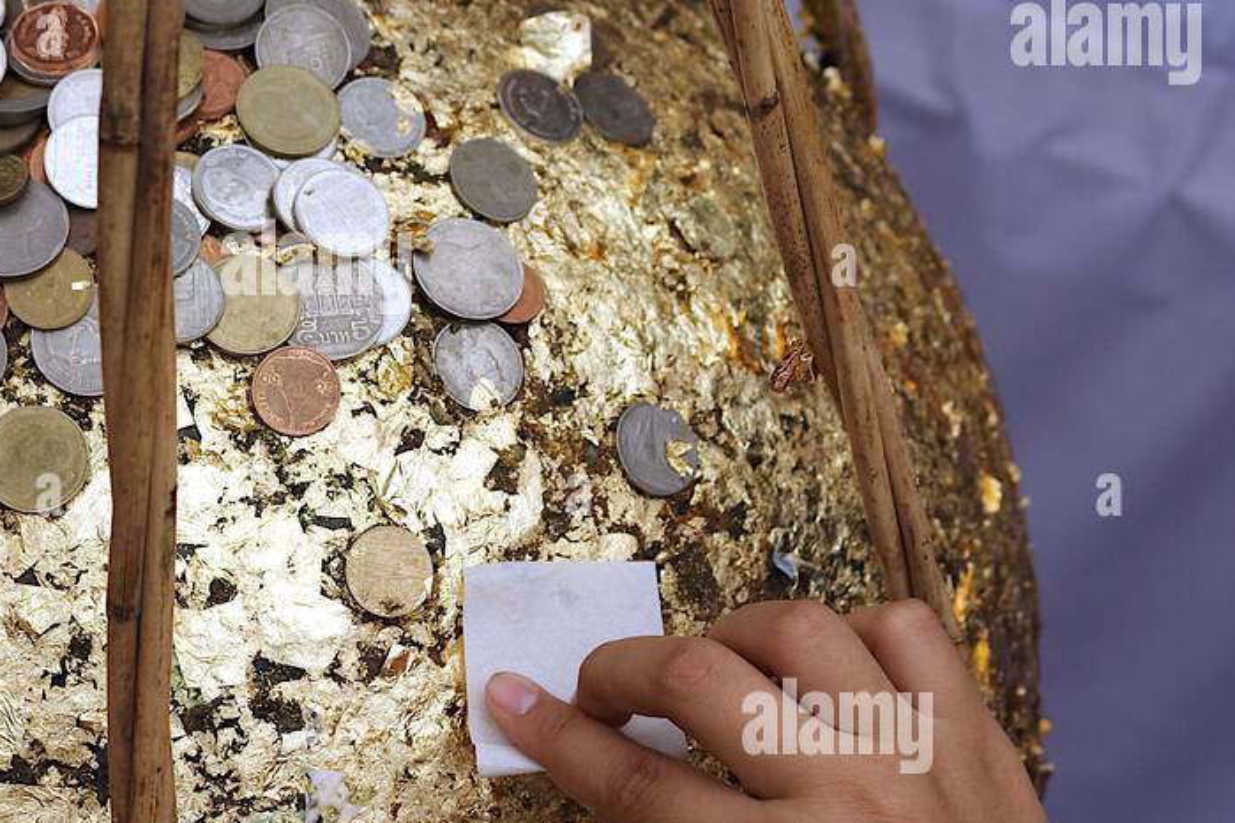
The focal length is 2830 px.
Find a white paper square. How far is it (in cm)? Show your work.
Pixel: (553, 638)
Endpoints: (469, 703), (654, 566)
Span in pixels = sqrt((654 - 469)^2 + (703 - 566)^2) = 230 px
Physical span ≈ 4.4 cm
Distance = focal length * physical span / span in pixels = 2830 * 4.4 / 230 = 54.1 cm
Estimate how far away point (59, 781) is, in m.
0.523
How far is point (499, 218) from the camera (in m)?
0.563
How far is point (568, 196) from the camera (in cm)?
57.4
